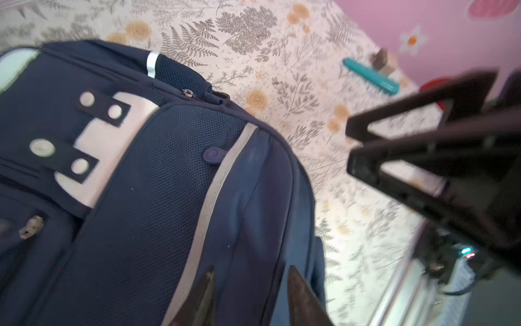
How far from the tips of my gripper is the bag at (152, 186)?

I'd put it at 121 mm.

